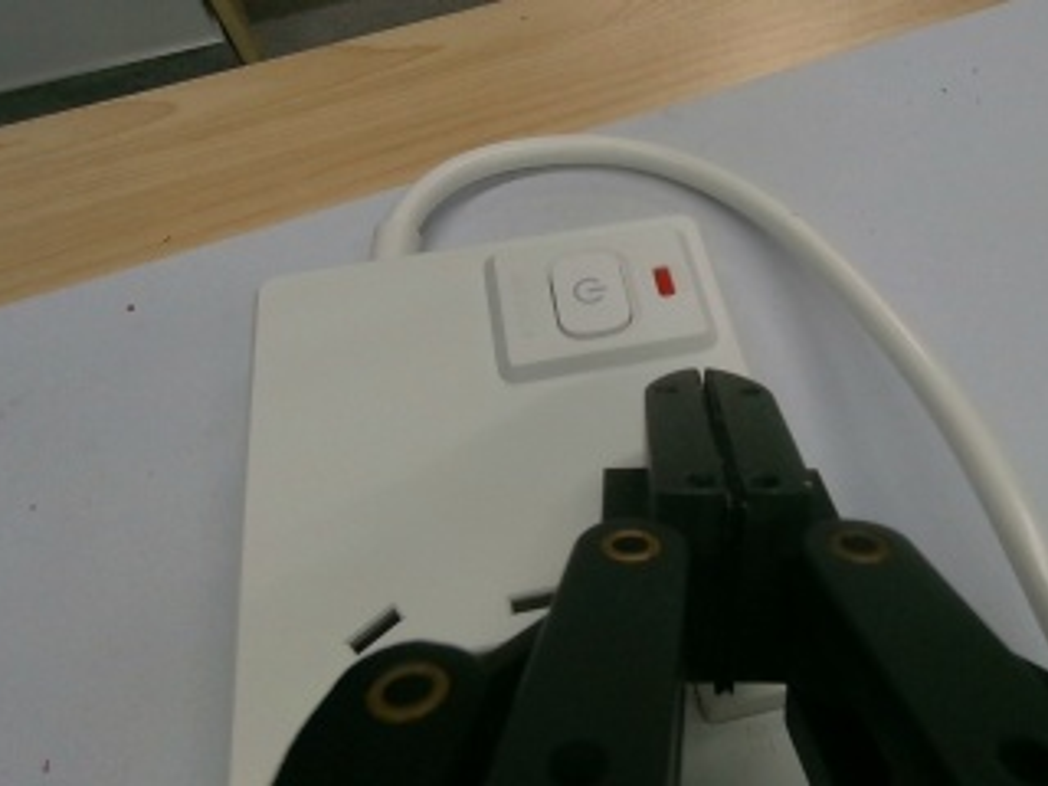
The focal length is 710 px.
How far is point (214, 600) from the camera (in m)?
0.129
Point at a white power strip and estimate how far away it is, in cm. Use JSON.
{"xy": [456, 368], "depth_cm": 12.4}
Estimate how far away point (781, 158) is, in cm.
18.6
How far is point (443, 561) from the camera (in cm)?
10.7
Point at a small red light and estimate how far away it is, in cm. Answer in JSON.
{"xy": [666, 283], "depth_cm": 13.2}
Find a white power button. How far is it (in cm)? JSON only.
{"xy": [587, 273], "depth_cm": 13.2}
